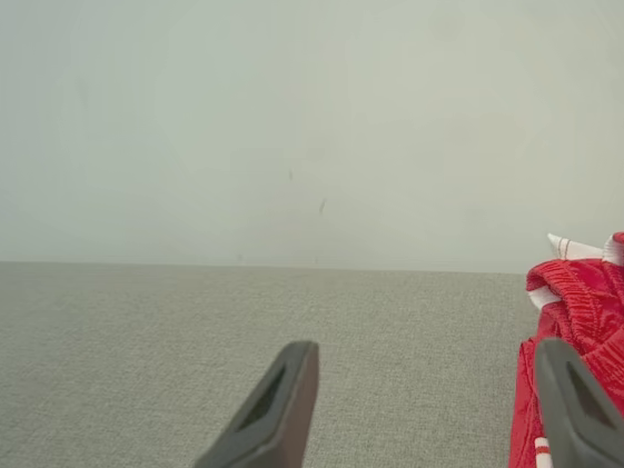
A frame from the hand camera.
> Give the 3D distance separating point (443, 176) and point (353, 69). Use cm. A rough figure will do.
14
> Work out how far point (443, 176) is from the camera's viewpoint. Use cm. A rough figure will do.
58
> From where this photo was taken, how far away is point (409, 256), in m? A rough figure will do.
0.63
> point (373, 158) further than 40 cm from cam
yes
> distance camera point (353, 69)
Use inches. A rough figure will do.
23
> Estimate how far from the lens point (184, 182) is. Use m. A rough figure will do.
0.69
